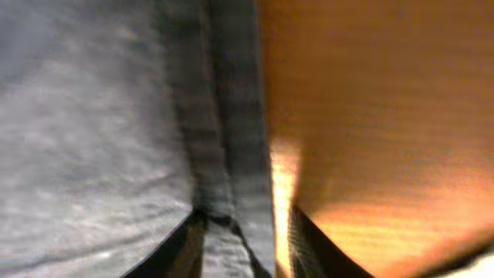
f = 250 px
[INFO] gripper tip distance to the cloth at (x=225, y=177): 2.4cm
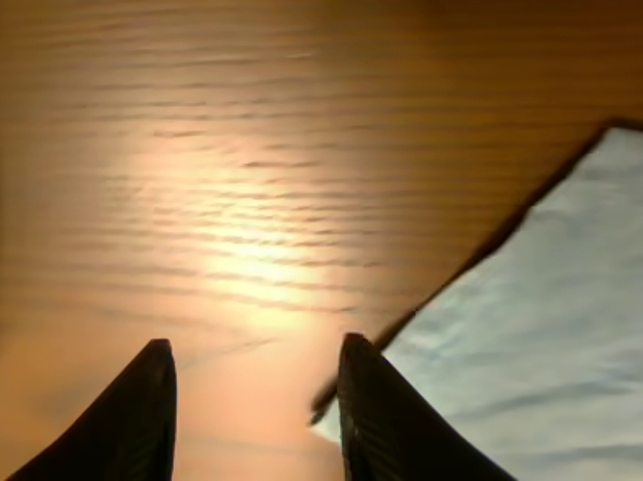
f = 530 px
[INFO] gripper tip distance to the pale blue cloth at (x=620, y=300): 14.6cm
